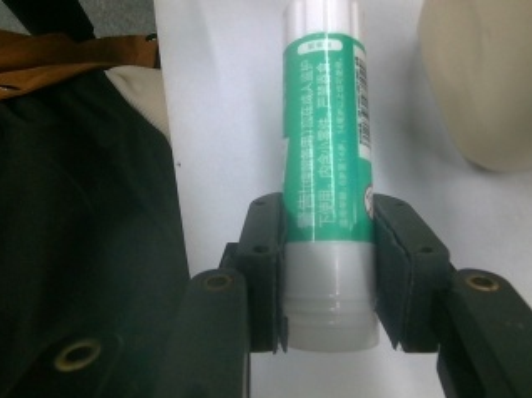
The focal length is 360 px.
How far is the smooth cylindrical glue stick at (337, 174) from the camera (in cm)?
8.5
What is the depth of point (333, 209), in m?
0.079
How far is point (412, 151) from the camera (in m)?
0.155
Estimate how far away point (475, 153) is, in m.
0.134
